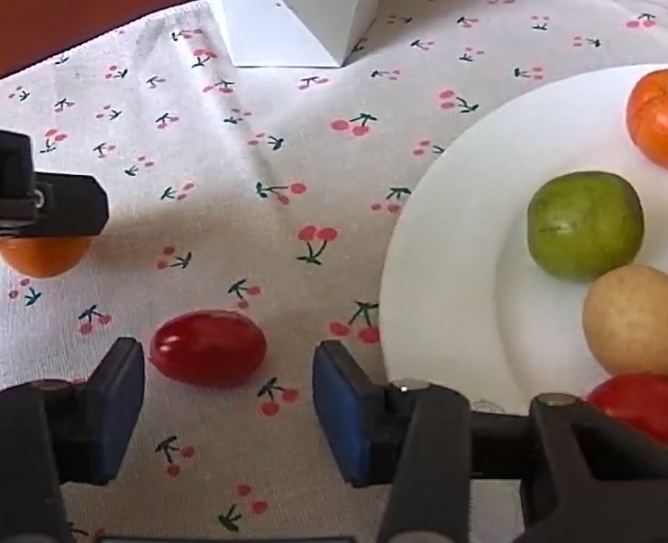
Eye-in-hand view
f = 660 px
Q: How far into the scene is the spot at x=338, y=254, counting from the camera?
A: The camera sees the spot at x=338, y=254 at a depth of 21 cm.
Q: In this image, which is closer: the spot at x=468, y=105 or the spot at x=422, y=436?
A: The spot at x=468, y=105 and the spot at x=422, y=436 differ in depth, and the closer of them is the spot at x=422, y=436.
Q: Guess how far the spot at x=510, y=198 is from the lens.
A: In this image, the depth of the spot at x=510, y=198 is roughly 20 cm.
Q: Who's closer to the camera, the spot at x=278, y=139 or the spot at x=565, y=138?
A: Between the spot at x=278, y=139 and the spot at x=565, y=138, the lens is nearest to the spot at x=565, y=138.
Q: How far is the spot at x=579, y=461 from where the picture was taken?
A: The spot at x=579, y=461 has a depth from the camera of 8 cm.
